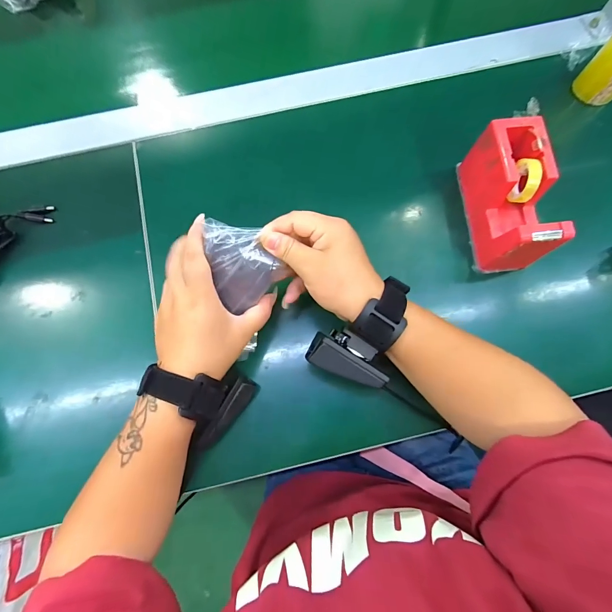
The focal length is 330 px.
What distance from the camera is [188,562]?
34.07 inches

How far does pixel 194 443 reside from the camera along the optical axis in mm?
299

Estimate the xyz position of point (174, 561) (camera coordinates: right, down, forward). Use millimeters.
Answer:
(-335, 653, 855)

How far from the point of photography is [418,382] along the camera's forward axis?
292 mm

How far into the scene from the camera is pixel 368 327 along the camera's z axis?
0.842 feet

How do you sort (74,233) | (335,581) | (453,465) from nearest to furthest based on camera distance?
(335,581)
(74,233)
(453,465)

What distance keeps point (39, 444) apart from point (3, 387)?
3.16 inches

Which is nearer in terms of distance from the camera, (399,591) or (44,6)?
(399,591)

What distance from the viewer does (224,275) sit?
27.9cm

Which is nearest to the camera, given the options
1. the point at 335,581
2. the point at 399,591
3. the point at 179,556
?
the point at 399,591

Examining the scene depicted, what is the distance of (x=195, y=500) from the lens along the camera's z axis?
922 mm

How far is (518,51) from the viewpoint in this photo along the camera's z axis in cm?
43.1

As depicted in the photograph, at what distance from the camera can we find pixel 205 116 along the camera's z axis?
0.423m

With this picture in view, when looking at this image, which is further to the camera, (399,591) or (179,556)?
(179,556)

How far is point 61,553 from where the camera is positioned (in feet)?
0.819

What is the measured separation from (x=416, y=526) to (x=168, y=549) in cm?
86.9

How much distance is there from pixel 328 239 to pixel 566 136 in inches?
16.77

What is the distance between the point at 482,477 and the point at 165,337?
27.5cm

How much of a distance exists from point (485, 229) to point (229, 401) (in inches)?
12.10

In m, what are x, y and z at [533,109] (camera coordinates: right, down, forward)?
(0.207, -0.179, 0.304)

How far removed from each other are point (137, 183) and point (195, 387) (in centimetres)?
27.5

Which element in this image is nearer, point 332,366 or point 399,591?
point 399,591

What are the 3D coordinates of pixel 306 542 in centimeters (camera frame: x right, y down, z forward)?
(0.0, 20.4, 28.8)
